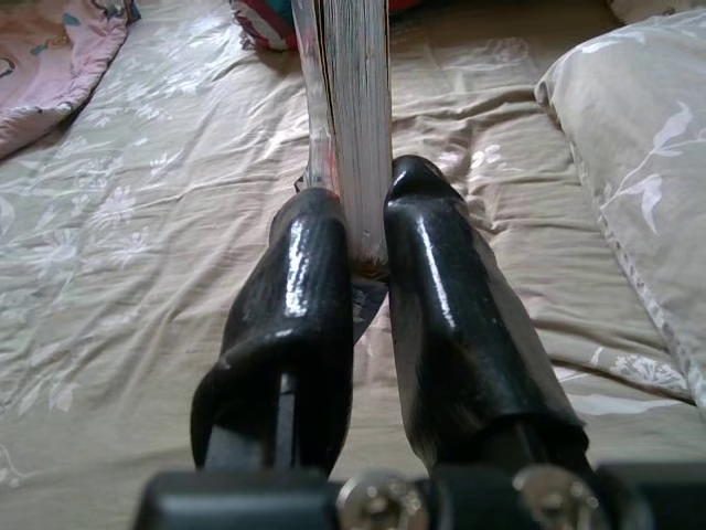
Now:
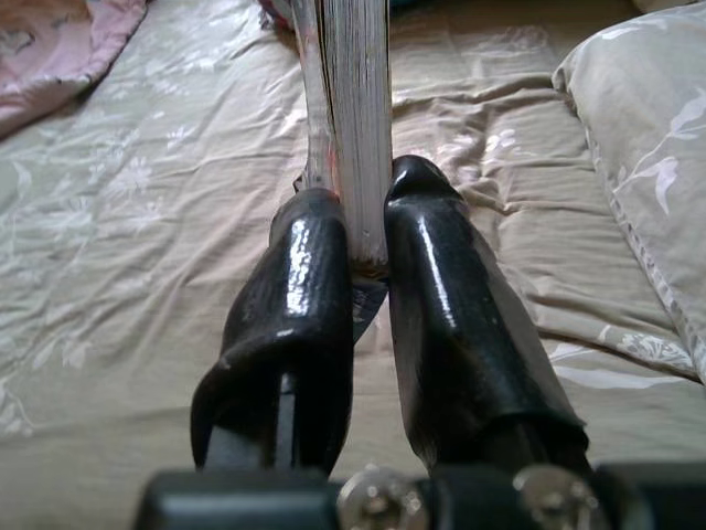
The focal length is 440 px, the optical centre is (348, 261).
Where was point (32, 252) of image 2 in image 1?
[16, 289]
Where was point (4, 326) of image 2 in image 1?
out of view
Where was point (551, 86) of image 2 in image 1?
[533, 99]
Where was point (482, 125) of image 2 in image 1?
[467, 141]
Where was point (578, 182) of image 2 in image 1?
[565, 198]
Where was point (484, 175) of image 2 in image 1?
[471, 192]
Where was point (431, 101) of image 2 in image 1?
[415, 118]
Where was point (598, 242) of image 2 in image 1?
[587, 259]
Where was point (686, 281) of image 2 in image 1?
[676, 302]
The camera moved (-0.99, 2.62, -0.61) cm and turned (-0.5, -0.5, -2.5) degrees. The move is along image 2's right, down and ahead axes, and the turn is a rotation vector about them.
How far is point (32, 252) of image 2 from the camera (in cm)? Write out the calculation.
In image 1: (16, 289)
Lens distortion: small
Without the rotation = (16, 289) rotated by (0.5, 0.5, 2.5) degrees = (21, 271)
Shift in y = 271 - 252 = 19 px
Pixels from centre = 271 - 261 = 10 px
Depth = (focal length * move down - pixels from centre * move ahead) / shift = (440 * 2.62 - 10 * (-0.61)) / 19 = (1152.8 - (-6.1)) / 19 = 1158.9 / 19 = 61.0 cm
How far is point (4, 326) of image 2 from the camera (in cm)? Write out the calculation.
In image 1: out of view, so can't triangulate
Depth by eye ≈ 53.5 cm
